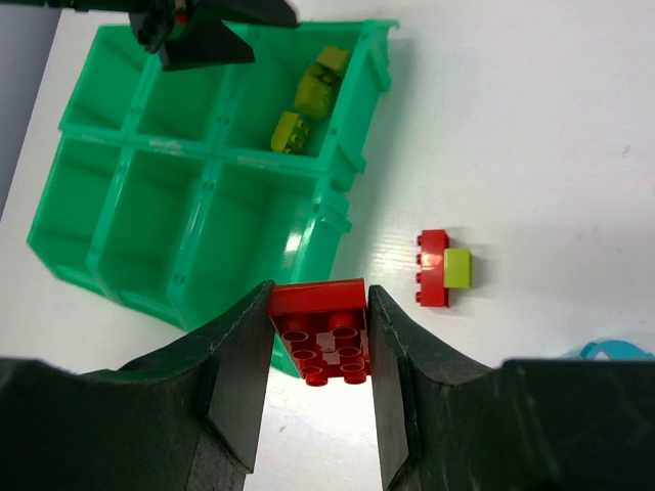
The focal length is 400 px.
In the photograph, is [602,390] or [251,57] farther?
[251,57]

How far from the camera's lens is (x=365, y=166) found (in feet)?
1.311

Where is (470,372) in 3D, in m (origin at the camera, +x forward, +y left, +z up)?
(0.071, -0.024, -0.023)

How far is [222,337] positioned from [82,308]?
526 millimetres

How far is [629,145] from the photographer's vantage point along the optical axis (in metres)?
0.315

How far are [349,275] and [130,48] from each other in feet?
1.373

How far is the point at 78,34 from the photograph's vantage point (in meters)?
0.639

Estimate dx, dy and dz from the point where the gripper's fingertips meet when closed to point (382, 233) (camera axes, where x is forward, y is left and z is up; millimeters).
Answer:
(231, -50, 28)

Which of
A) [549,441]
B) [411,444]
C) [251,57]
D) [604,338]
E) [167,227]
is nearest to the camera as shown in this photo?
[549,441]

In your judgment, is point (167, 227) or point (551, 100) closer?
point (551, 100)

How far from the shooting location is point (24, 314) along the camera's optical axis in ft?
1.844

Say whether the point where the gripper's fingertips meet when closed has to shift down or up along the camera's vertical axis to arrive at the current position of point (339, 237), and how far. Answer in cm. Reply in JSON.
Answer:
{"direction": "up", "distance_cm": 2.4}

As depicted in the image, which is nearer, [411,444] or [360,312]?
[411,444]

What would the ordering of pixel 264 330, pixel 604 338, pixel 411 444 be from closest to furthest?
pixel 411 444, pixel 264 330, pixel 604 338

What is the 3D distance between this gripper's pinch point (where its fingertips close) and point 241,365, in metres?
0.059

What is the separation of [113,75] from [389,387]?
22.30 inches

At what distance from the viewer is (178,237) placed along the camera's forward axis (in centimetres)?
47.7

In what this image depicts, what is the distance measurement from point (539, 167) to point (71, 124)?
0.500 m

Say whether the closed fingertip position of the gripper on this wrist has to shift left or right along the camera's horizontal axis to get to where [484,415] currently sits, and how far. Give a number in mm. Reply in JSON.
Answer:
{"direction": "right", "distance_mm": 20}

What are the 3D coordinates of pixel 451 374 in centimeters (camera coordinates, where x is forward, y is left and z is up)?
(7.0, -2.0, -2.3)

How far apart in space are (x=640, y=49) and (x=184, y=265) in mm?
427

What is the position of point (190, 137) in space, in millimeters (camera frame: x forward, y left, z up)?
(477, 173, 126)

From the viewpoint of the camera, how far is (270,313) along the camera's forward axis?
0.131 meters

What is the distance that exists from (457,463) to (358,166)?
34.2 centimetres

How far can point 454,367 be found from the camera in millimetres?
75

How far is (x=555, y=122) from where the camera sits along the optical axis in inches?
13.37

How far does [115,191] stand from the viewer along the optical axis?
41.7cm
